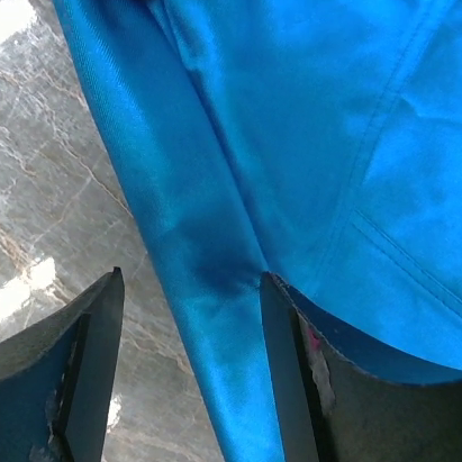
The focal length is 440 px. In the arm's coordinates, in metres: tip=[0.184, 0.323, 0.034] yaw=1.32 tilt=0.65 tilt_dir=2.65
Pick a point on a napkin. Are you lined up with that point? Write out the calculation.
Napkin: pixel (210, 244)
Spot straight below the gripper: (190, 281)
Offset right in the picture ≈ 0.007 m
Offset up in the picture ≈ 0.012 m
Picture right, in the arm's axes = (cos(yaw), sin(yaw)) = (cos(1.32), sin(1.32)) = (0.248, 0.969)
Picture up, in the arm's axes = (-sin(yaw), cos(yaw)) = (-0.969, 0.248)
Move = offset right × picture right + offset up × picture up = 0.007 × (0.248, 0.969) + 0.012 × (-0.969, 0.248) = (-0.010, 0.010) m
Target = tip + move = (0.184, 0.323) + (-0.010, 0.010) = (0.174, 0.333) m
Length of the move = √((-0.010)² + 0.010²) = 0.014 m
Lined up (within 0.02 m)? 0.014 < 0.02, so yes
